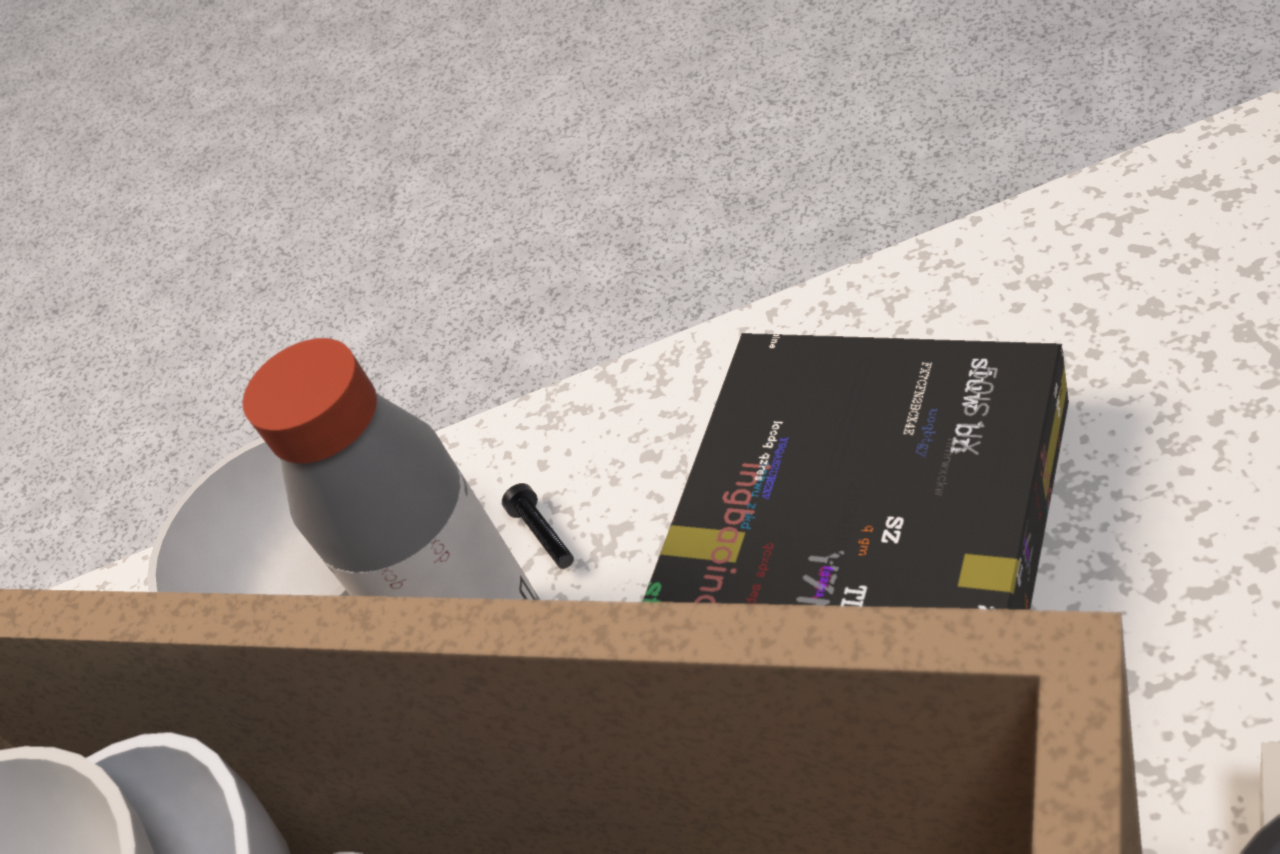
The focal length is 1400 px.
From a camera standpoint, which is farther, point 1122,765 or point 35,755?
point 35,755

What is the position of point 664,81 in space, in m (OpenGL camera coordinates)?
(0.035, 0.489, -1.982)

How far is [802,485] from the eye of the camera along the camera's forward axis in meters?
0.400

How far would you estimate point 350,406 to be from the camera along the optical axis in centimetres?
33.9

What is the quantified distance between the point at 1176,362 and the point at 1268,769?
0.492 feet

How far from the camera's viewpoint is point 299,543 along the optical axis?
48.0 centimetres

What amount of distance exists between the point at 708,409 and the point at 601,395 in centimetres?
4.2

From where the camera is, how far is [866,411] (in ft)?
1.349

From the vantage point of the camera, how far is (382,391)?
173.1cm

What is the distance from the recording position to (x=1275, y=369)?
1.352ft

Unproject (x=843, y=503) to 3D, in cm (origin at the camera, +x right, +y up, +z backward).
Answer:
(5.7, -2.1, -39.2)

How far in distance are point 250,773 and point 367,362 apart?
1.449 metres

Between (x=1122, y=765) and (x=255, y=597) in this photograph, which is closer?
(x=1122, y=765)

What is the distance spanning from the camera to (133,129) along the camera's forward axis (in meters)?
2.356

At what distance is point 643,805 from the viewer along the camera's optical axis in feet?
1.049

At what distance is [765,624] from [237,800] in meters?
0.109

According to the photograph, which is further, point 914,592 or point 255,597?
point 914,592
